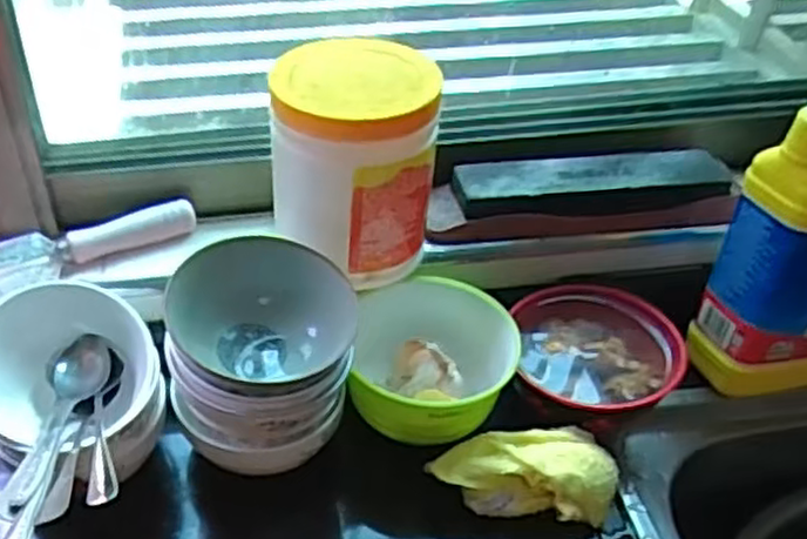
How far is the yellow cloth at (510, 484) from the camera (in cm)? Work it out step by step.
Endpoints: (427, 463), (618, 482)
Actual size ≈ 12.6 cm
Size in pixels = √((618 − 427)² + (482 − 463)²) = 192 px
Focal length ≈ 820 px
Depth = focal length × actual size / size in pixels = 820 × 12.6 / 192 = 53.8 cm
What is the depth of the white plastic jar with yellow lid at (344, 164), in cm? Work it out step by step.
Endpoints: (357, 38), (357, 290)
Actual size ≈ 16.8 cm
Size in pixels = 290 − 38 = 252 px
Depth = focal length × actual size / size in pixels = 820 × 16.8 / 252 = 54.7 cm
